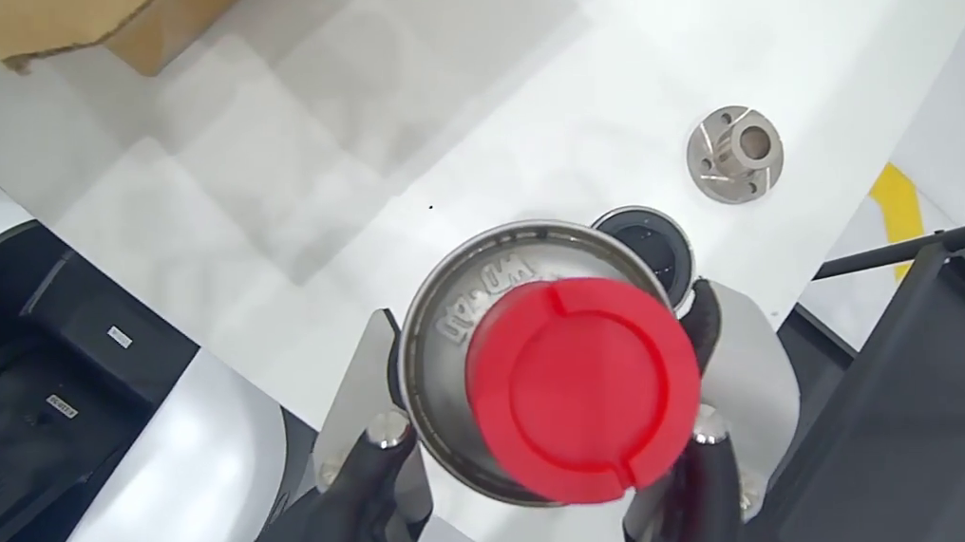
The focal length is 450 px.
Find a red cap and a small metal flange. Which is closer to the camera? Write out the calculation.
Red cap: pixel (581, 387), depth ≈ 7.2 cm
Small metal flange: pixel (734, 151), depth ≈ 24.1 cm
Depths: 7.2 < 24.1
Answer: red cap
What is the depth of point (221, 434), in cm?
48.2
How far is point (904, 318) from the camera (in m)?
0.509
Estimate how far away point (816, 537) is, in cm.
49.4
